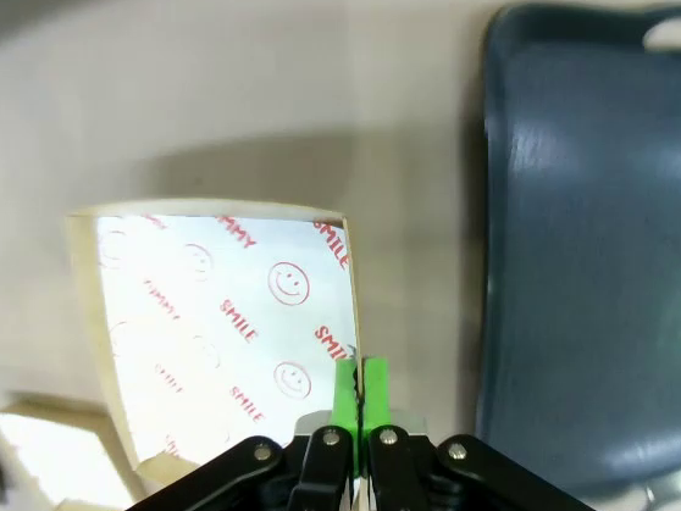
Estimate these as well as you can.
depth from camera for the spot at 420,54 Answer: The depth is 201mm.
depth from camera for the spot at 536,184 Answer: The depth is 215mm.
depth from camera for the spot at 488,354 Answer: The depth is 245mm.
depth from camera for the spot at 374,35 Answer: The depth is 199mm.
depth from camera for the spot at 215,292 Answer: The depth is 170mm.
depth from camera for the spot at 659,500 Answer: The depth is 289mm.
